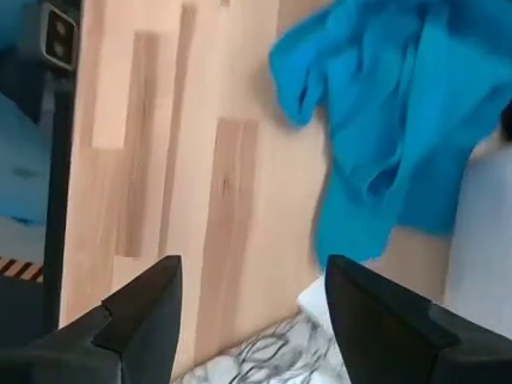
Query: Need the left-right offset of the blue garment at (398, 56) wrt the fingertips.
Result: About 125 mm right, I think.
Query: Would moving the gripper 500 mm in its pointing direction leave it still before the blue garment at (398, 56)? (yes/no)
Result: No
